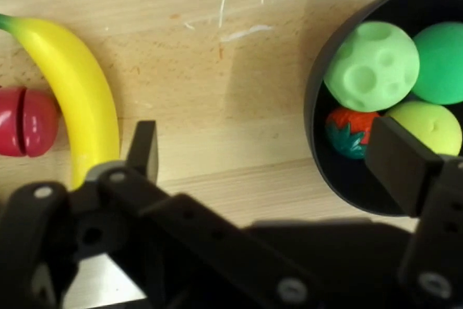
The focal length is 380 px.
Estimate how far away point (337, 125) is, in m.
0.30
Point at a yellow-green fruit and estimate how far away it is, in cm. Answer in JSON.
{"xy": [429, 126], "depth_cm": 28.3}
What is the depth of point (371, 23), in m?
0.27
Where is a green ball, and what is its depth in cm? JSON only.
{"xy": [452, 64], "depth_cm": 26.7}
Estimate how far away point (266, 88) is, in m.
0.31
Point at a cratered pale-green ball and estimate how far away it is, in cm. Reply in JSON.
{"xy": [371, 66], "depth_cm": 25.7}
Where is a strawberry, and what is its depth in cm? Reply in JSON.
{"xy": [349, 131], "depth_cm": 29.3}
